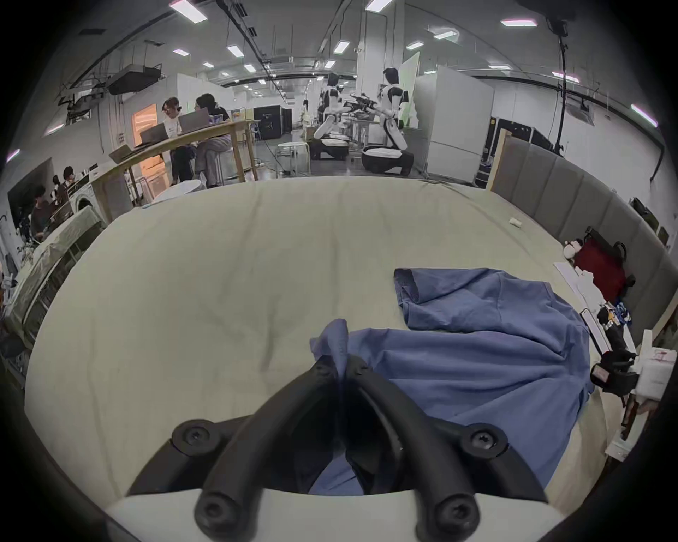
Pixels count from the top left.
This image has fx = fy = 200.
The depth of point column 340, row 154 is 2988 mm.
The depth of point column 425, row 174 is 2596 mm.
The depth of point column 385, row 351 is 174 mm.
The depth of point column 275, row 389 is 182 mm.
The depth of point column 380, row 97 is 1888 mm.
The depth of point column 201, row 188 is 871 mm.
